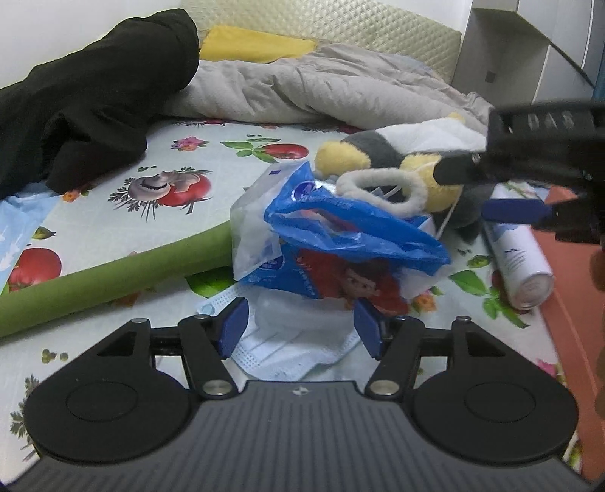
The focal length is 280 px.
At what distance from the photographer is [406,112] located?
0.484 metres

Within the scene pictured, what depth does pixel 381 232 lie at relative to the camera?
16.9 centimetres

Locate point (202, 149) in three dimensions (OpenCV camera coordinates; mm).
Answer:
(-144, -128, 377)

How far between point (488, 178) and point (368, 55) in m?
0.950

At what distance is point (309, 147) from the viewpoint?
42.6cm

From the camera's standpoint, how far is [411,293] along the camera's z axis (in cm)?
19.4

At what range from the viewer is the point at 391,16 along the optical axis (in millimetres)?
1286

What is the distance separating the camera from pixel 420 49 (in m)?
1.408

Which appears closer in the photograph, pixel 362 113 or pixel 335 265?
pixel 335 265

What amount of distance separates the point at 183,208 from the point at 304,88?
1.076 feet

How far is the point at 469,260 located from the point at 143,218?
1.169ft

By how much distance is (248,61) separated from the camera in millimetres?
1222

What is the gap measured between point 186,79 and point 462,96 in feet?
2.758

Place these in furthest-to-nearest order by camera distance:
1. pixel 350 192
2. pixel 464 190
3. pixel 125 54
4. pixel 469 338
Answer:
pixel 125 54 → pixel 464 190 → pixel 350 192 → pixel 469 338

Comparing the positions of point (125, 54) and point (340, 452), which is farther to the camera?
point (125, 54)

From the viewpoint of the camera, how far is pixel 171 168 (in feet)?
1.066

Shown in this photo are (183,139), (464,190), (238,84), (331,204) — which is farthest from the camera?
(238,84)

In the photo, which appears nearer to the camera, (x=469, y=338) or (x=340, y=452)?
(x=340, y=452)

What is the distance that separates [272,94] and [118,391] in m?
0.508

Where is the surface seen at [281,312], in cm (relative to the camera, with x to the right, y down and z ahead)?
(-1.3, 4.6, 17.4)

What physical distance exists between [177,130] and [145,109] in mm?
84

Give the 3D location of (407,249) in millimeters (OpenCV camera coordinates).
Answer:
(66, 7, 172)

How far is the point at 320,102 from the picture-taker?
1.549ft
